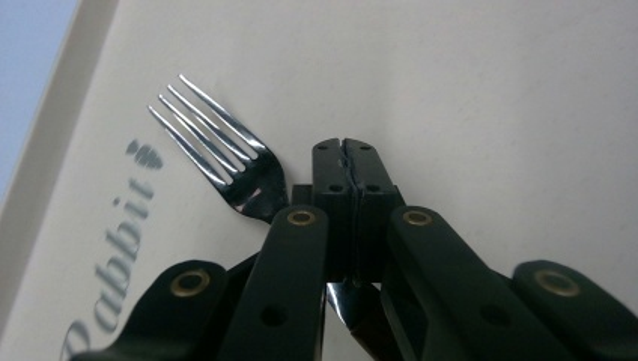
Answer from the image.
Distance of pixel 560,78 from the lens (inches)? About 3.9 inches
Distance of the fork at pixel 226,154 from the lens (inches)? About 4.8 inches
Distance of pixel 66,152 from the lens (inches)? About 5.5 inches
